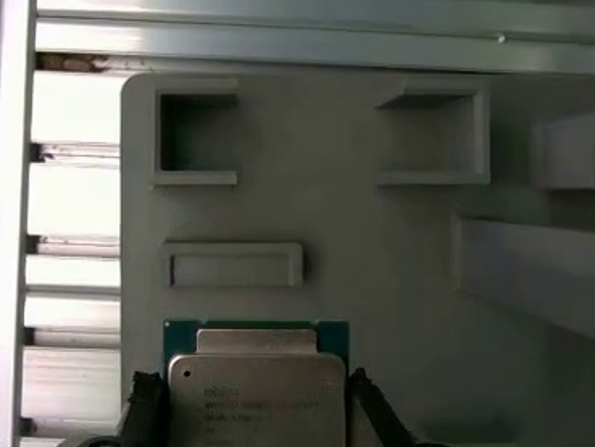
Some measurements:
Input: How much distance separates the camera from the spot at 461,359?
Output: I'd say 28.8 cm.
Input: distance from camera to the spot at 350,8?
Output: About 27.9 cm from the camera.
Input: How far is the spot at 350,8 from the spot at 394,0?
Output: Looks like 2.0 cm.
